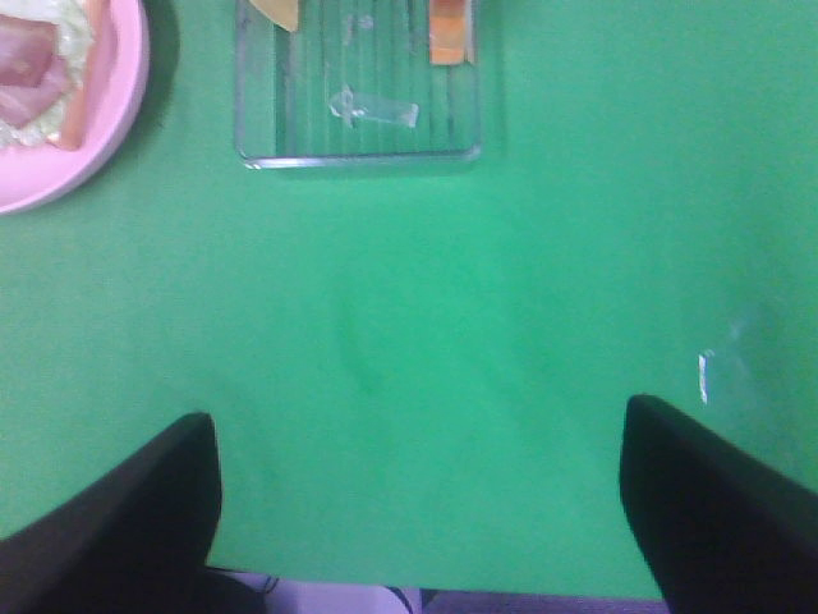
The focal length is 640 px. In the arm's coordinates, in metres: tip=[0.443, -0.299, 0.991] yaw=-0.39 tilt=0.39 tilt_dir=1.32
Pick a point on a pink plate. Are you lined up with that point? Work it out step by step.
Pink plate: pixel (38, 173)
Where the gripper would land: (424, 345)
Gap right in the image: about -0.236 m
Gap up in the image: about 0.103 m
Image right, in the arm's axes = (cos(yaw), sin(yaw)) = (cos(-0.39), sin(-0.39)) = (0.925, -0.380)
Image up, in the arm's axes = (-sin(yaw), cos(yaw)) = (0.380, 0.925)
Move = gap right * image right + gap up * image up = -0.236 * (0.925, -0.380) + 0.103 * (0.380, 0.925) = (-0.179, 0.185) m
Target = tip + move = (0.443, -0.299) + (-0.179, 0.185) = (0.264, -0.114) m
Distance to move = sqrt((-0.179)^2 + 0.185^2) = 0.257 m
Lined up (within 0.02 m)? 0.257 >= 0.02, so no
